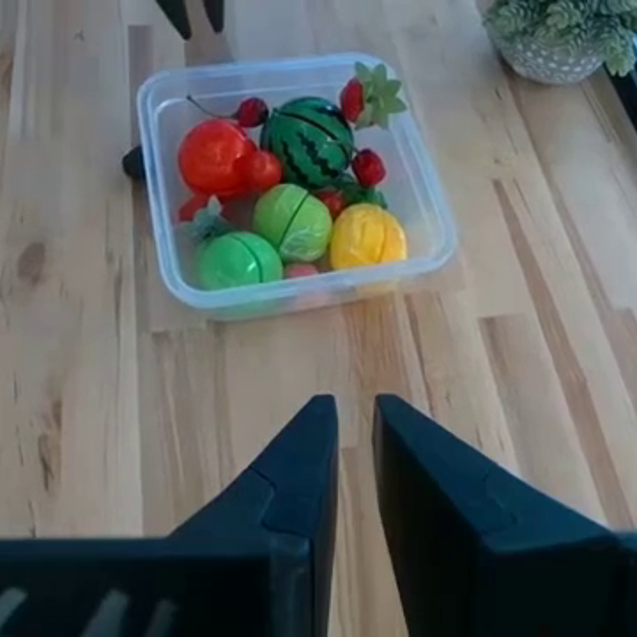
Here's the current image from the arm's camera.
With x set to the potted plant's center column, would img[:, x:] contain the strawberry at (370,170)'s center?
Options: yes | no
no
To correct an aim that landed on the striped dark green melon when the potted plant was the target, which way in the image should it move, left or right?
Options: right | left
right
